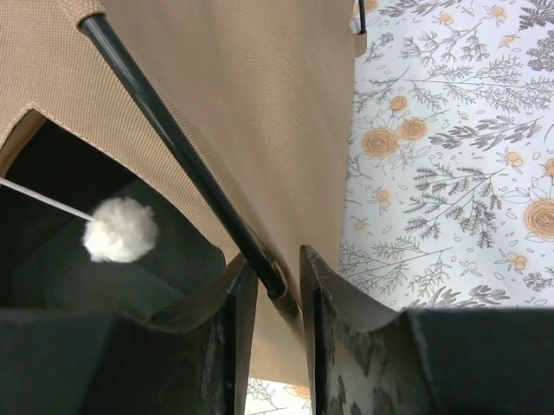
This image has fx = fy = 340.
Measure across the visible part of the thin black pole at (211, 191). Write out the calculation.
Real size ≈ 10.9 cm
Edge pixels: (88, 17), (283, 292)
Size in the image = √((283 − 88)² + (292 − 17)²) = 337 px
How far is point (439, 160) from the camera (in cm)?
36.9
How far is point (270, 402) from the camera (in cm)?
33.8
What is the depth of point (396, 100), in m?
0.40
